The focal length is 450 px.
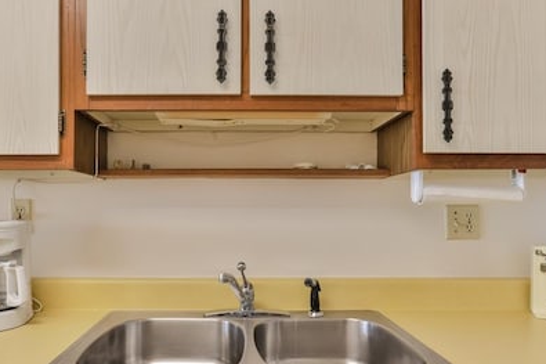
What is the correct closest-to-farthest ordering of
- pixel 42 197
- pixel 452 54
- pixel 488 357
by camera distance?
pixel 488 357
pixel 452 54
pixel 42 197

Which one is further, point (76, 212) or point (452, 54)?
point (76, 212)

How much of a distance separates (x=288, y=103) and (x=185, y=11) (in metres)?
0.33

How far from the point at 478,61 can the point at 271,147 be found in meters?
0.62

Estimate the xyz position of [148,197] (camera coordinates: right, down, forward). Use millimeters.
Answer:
(-405, 51, 1444)

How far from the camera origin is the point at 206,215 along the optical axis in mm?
1454

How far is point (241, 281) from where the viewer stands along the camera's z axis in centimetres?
141

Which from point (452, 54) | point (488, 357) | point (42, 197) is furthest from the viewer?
point (42, 197)

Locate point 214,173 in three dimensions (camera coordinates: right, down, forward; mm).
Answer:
(-178, -23, 1368)

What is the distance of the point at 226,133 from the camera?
147 cm

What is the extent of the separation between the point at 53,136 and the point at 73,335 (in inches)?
20.0

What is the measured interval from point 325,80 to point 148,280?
2.64 feet

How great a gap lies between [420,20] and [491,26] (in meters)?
0.17

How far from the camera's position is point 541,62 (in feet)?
3.94

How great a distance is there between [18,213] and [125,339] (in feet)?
1.79

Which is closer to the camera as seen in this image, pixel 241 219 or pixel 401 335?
pixel 401 335

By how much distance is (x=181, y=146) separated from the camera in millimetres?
1456

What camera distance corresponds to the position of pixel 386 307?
1.44 meters

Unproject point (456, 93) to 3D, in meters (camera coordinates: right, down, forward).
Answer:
(0.45, -0.21, 1.17)

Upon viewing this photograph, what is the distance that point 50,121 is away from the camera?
43.3 inches

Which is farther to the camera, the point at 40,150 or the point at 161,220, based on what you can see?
the point at 161,220

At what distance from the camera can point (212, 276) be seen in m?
1.43

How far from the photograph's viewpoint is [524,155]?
1.20 meters
